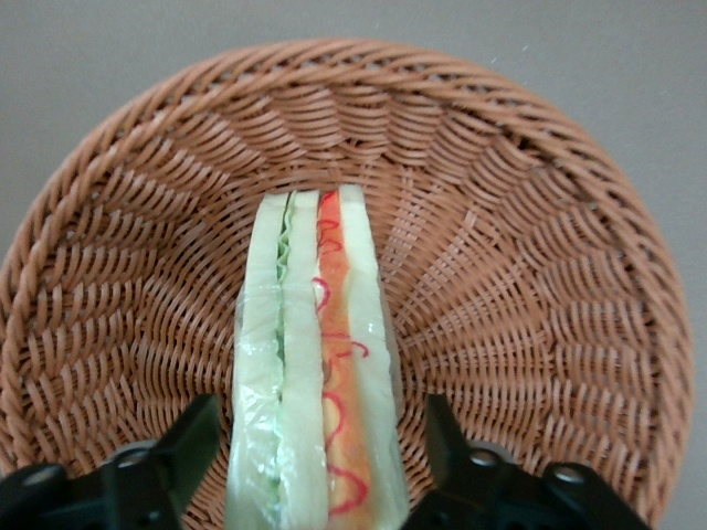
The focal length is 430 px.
Query: please estimate depth for the sandwich @ (314, 364)
Round it.
Result: Approximately 14 cm.
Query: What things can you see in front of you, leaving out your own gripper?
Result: A wicker basket and a wrapped sandwich
Query: Estimate the camera's range to the basket @ (530, 253). Round it.
Result: Approximately 21 cm.
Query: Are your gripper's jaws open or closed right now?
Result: Open
Query: Camera distance of the spot at (0, 282)? Round it.
Result: Approximately 17 cm.
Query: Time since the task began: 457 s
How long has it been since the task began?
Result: It has been 457 seconds since the task began.
Query: From the camera, how far is the spot at (136, 328)? Round it.
Result: Approximately 22 cm.
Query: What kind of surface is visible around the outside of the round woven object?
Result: A plain grey surface
